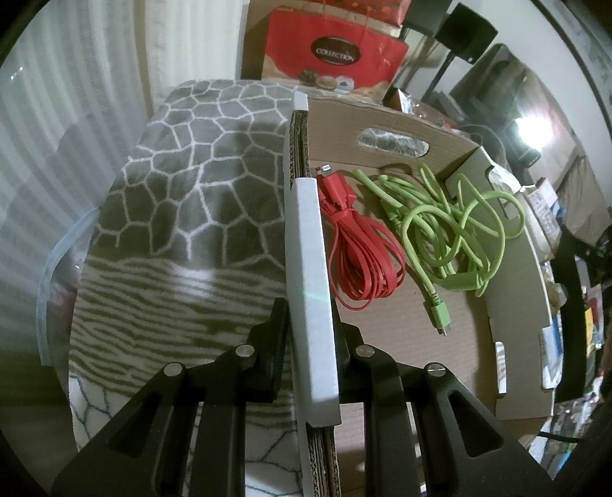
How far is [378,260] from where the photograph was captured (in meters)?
0.111

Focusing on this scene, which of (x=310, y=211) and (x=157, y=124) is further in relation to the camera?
(x=157, y=124)

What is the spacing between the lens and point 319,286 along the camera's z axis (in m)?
0.069

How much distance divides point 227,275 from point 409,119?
169mm

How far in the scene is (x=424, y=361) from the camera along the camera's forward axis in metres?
0.125

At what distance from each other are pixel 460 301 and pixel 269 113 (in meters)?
0.235

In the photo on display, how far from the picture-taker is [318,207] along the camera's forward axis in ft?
0.262

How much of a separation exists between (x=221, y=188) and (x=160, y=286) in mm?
78

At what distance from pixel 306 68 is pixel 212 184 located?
489mm

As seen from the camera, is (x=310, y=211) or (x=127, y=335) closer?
(x=310, y=211)

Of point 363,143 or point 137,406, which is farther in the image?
point 363,143

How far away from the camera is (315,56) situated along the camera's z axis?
15.82 inches

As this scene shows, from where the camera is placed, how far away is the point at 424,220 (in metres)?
0.149

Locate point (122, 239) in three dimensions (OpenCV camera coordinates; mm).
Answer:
(-120, -6, 123)

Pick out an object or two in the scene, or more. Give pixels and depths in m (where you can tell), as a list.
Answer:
- cardboard box [451, 317]: 0.140 m
- blanket [184, 199]: 0.143 m
- red gift bag [337, 57]: 0.402 m
- bundled red cable [360, 249]

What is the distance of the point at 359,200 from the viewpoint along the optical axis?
16.7 centimetres

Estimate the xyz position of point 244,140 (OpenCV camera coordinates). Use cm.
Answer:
(-4.7, -9.0, 17.4)

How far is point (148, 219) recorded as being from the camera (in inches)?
5.21
